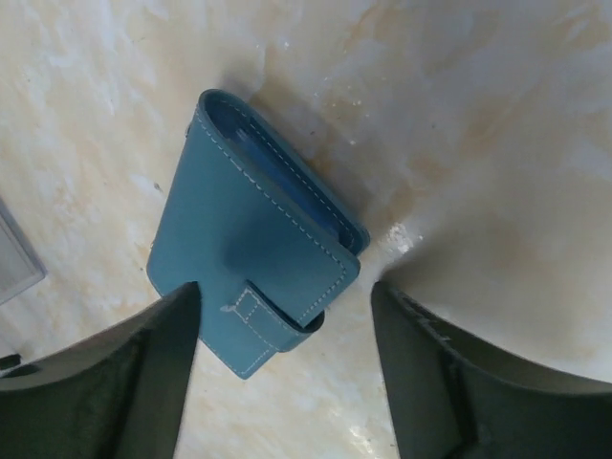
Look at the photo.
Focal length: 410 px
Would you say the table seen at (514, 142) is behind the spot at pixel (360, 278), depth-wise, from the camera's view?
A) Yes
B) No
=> B
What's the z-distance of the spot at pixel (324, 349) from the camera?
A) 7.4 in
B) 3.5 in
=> A
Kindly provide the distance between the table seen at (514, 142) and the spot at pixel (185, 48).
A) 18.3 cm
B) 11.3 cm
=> B
